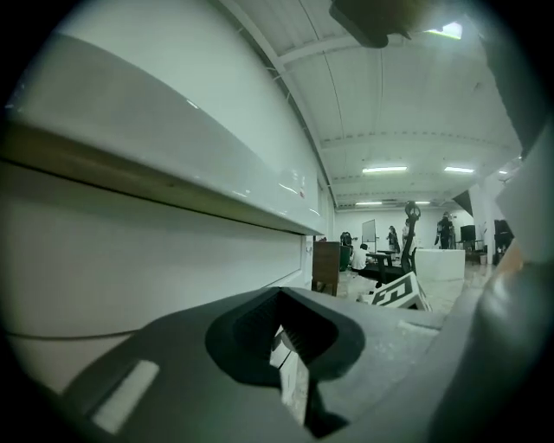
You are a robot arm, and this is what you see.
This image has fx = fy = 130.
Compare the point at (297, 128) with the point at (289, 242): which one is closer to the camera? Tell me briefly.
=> Looks like the point at (289, 242).
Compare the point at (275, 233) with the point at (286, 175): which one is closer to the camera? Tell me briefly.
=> Looks like the point at (275, 233).
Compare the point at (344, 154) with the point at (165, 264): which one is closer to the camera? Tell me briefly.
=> Looks like the point at (165, 264).
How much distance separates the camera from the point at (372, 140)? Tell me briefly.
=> Depth: 211.2 cm.
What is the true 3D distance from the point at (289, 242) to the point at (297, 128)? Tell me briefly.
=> About 224.5 cm, straight-line.
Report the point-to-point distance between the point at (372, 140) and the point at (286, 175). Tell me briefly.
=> Close to 254.6 cm.
